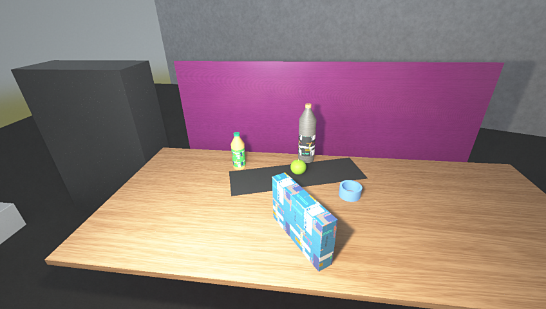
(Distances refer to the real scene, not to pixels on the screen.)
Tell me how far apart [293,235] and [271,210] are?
192mm

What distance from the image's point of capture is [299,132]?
4.587 ft

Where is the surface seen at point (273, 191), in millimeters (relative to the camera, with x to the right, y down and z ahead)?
(4, 139, 1019)

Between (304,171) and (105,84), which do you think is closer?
(304,171)

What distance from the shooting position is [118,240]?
3.282ft

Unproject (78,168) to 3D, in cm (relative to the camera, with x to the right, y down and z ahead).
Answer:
(-150.1, 11.2, 210.4)

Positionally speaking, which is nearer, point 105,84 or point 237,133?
point 237,133

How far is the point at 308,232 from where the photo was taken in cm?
86.0

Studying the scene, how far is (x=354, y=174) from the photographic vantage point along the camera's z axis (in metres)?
1.350

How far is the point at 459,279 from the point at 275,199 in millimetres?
628

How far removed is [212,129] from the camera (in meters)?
1.952

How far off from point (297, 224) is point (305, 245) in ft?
0.231

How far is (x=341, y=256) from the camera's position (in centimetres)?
91.7

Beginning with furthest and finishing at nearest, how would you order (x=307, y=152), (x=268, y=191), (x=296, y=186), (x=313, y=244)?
(x=307, y=152), (x=268, y=191), (x=296, y=186), (x=313, y=244)

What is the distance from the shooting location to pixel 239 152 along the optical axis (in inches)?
53.81

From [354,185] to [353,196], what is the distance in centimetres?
7.8

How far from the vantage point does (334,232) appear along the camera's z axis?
2.675 feet
